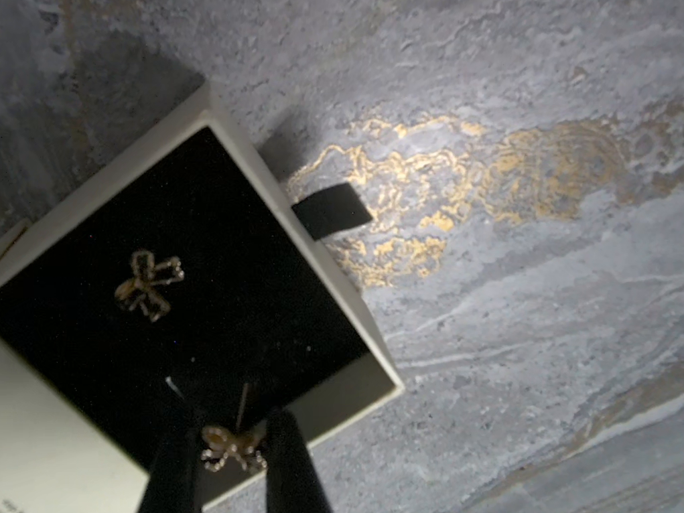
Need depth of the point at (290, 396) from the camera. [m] Approximately 0.118 metres.
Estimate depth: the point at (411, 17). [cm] I'd say 10.3 centimetres.
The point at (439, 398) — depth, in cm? It's roughly 16.3 centimetres from the lens.
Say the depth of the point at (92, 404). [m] Estimated at 0.099 metres.
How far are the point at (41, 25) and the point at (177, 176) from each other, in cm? Roughly 4.7 centimetres.
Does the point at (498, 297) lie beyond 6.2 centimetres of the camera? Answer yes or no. Yes
